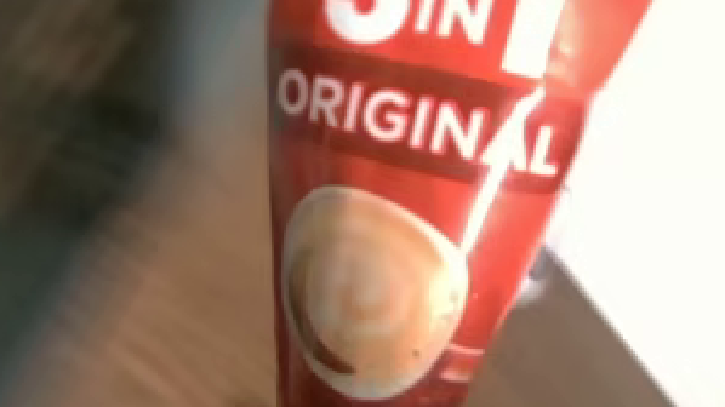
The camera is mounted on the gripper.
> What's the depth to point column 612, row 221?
Roughly 75.9 cm from the viewpoint.
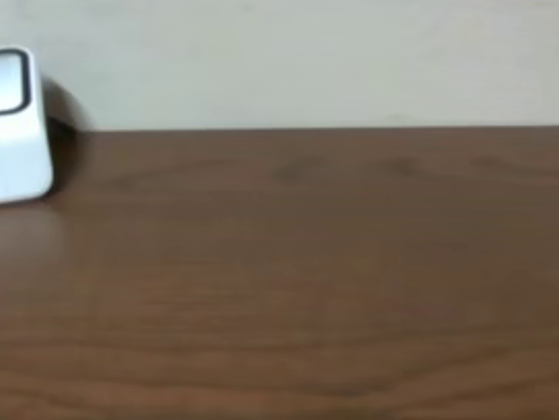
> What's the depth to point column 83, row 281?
Roughly 41.5 cm from the viewpoint.
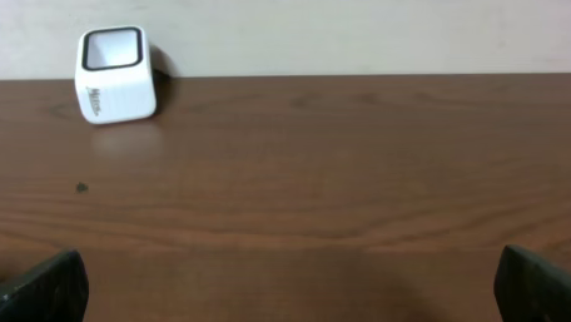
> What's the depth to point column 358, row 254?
Roughly 31.8 cm from the viewpoint.
